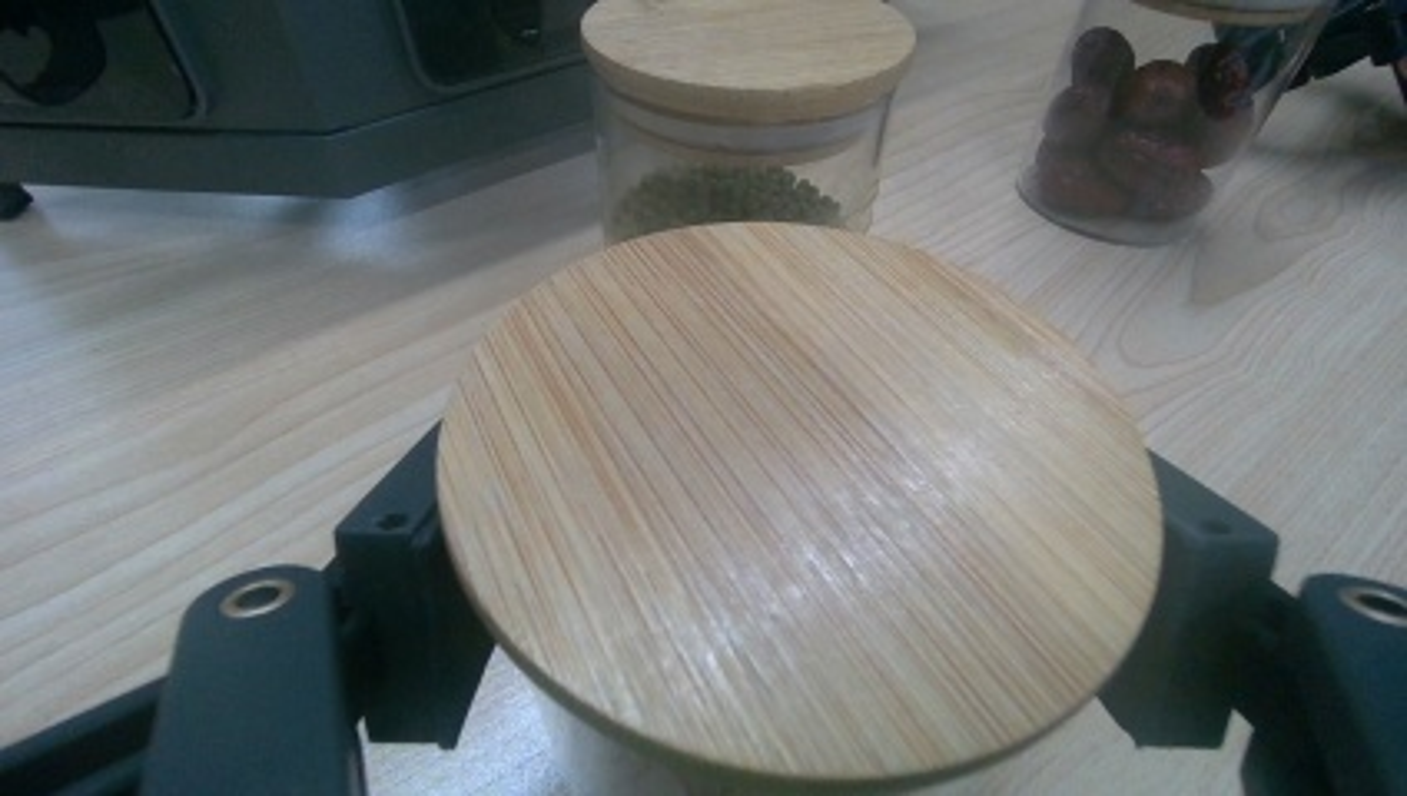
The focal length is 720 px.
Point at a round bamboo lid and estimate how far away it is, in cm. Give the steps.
Pixel: (798, 499)
Edges: (439, 504), (1159, 504)
Apparent size = 1159 - 439 = 720 px
Actual size ~ 6.7 cm
Distance from the camera = focal length * actual size / apparent size = 720 * 6.7 / 720 = 6.7 cm
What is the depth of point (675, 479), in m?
0.068
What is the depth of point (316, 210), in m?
0.249
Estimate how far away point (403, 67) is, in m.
0.211
